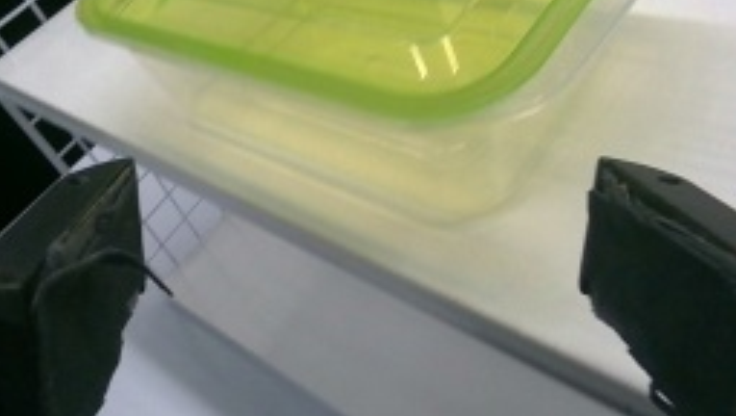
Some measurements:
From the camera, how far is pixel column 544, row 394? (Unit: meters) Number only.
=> 0.317
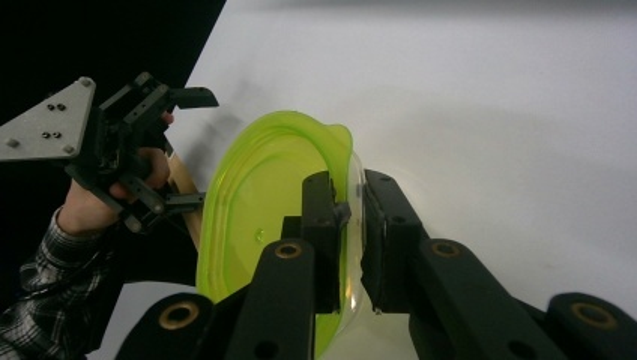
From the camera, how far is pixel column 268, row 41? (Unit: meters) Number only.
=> 0.331
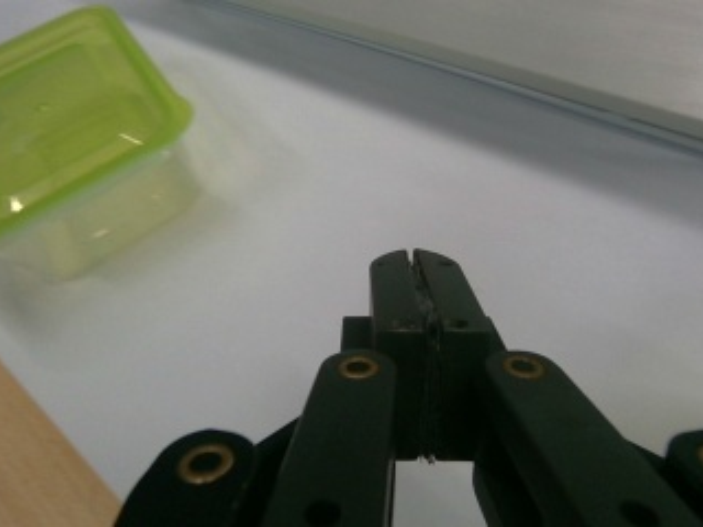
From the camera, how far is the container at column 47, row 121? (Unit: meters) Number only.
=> 0.231
